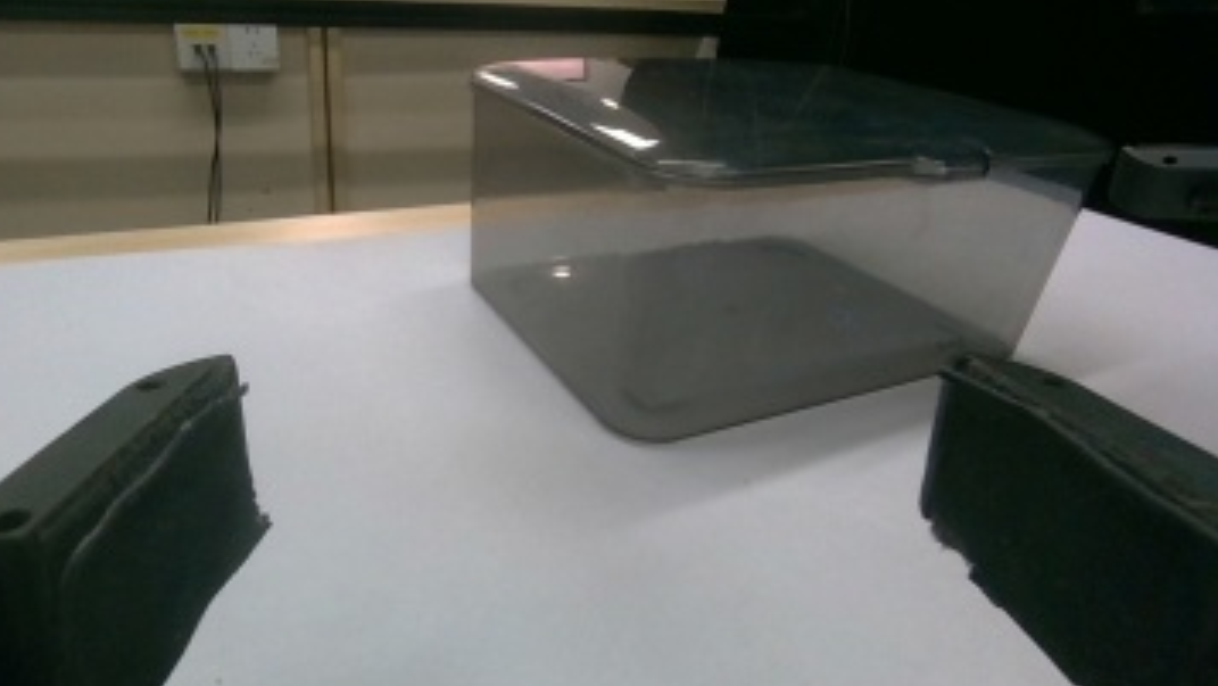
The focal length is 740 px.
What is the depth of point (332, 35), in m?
1.395
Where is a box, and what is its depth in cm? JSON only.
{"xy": [769, 230], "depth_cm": 23.7}
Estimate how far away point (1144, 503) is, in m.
0.065
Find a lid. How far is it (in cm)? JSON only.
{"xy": [714, 121], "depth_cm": 26.1}
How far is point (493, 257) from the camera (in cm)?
34.0
